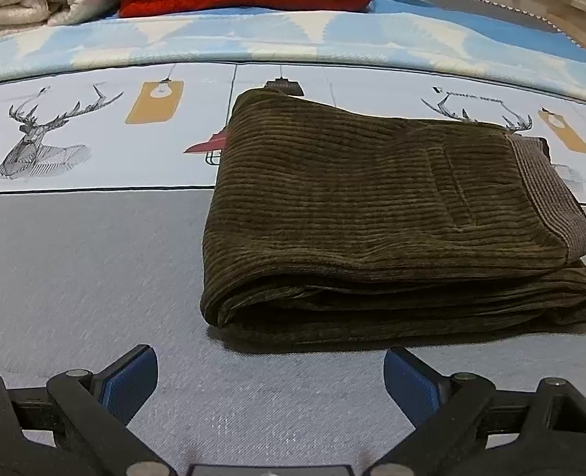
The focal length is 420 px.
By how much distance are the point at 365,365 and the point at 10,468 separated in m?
0.238

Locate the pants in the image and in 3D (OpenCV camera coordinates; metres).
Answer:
(395, 225), at (0.076, -0.009, 0.302)

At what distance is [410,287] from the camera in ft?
0.829

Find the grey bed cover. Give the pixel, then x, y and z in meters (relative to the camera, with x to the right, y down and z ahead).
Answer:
(22,281), at (-0.223, 0.034, 0.291)

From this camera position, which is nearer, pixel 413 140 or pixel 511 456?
pixel 511 456

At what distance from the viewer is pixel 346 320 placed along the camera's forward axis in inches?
10.45

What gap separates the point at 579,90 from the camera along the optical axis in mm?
687

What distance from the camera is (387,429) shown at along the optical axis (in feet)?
0.760

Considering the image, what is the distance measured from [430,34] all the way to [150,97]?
0.593 metres

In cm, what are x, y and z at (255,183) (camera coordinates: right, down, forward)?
(-2.9, -4.3, 32.5)

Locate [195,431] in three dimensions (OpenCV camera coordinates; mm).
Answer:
(-57, 115, 224)

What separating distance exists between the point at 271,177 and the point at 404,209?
10.8 centimetres

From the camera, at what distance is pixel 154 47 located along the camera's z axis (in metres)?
0.640

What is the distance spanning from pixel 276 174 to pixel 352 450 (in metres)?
0.216

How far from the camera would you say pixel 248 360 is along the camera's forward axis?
0.262m

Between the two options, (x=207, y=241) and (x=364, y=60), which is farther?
(x=364, y=60)

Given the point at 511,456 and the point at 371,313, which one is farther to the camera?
the point at 371,313

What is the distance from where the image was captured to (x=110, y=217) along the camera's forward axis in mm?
350

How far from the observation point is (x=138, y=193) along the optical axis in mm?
375
